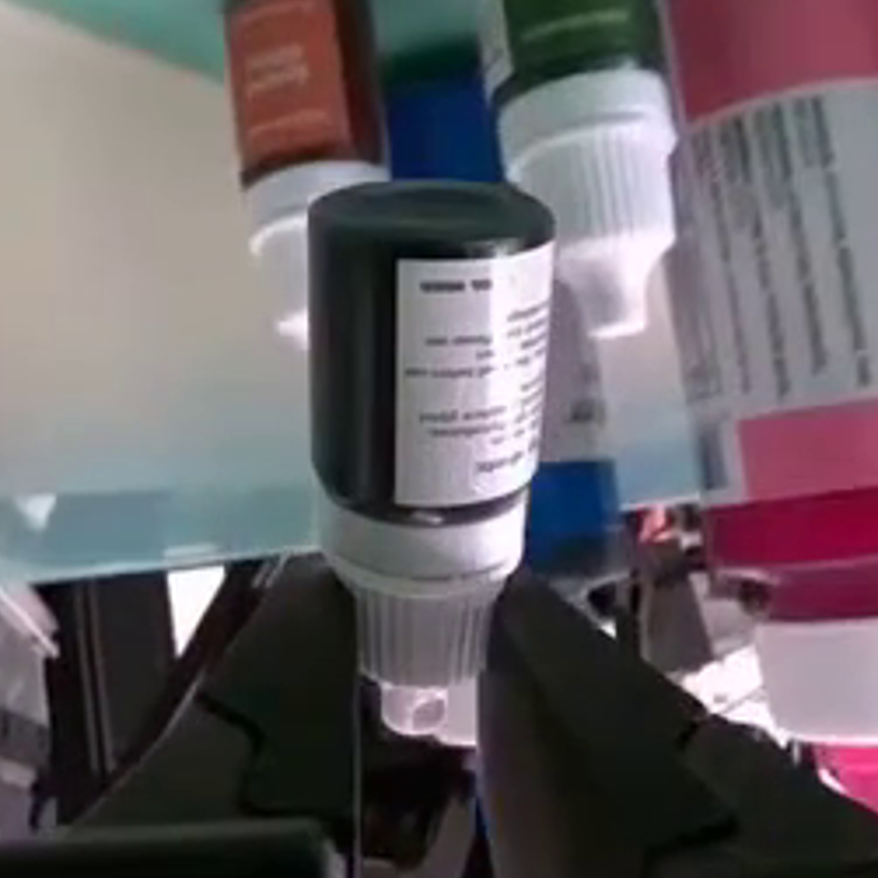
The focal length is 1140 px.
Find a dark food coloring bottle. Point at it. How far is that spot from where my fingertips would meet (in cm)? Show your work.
Where the fingertips would meet: at (449, 627), depth ≈ 11.0 cm
Dark food coloring bottle: at (432, 250), depth ≈ 7.7 cm
Forward = object depth - fingertip depth = 7.7 - 11.0 = -3.3 cm
Right of the fingertips ≈ -0.4 cm
Down from the fingertips ≈ -3.1 cm
Total distance = sqrt(forward^2 + right^2 + down^2) = sqrt((-3.3)^2 + (-0.4)^2 + (-3.1)^2) = 4.5 cm
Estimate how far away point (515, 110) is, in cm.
11.7
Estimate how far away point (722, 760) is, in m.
0.07
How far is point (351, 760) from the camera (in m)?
0.07
